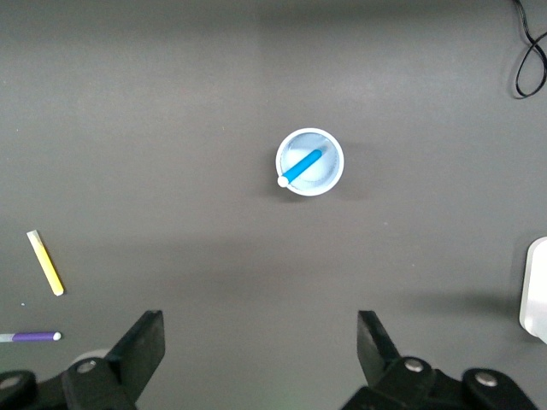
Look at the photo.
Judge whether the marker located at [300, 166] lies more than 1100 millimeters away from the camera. No
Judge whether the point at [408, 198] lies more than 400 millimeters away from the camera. Yes
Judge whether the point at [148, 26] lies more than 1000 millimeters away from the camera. No
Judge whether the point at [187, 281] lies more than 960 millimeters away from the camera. No
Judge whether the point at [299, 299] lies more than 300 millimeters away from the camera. Yes
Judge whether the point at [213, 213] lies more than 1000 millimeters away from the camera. No
